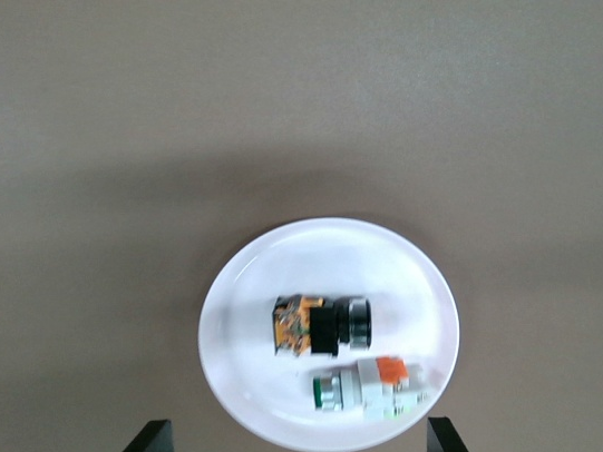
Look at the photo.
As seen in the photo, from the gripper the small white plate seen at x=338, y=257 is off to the right.
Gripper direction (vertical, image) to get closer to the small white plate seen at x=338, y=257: up.
